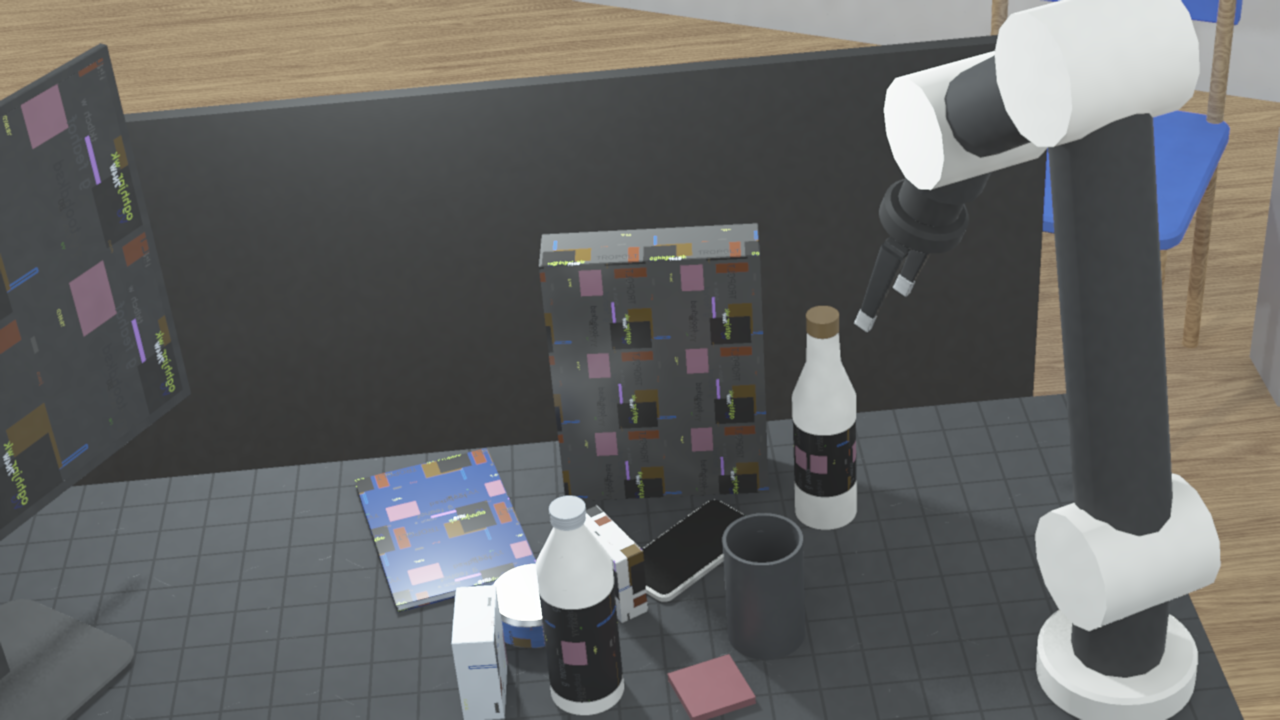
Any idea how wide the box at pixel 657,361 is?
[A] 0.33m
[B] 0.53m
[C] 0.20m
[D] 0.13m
[C]
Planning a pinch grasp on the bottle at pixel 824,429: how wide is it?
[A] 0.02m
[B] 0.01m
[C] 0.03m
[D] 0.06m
[D]
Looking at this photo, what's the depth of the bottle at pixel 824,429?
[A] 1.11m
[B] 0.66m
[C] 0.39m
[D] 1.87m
[D]
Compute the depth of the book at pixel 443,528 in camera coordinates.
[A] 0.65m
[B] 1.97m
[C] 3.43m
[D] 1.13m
[B]
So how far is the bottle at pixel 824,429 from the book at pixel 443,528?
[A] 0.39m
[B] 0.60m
[A]
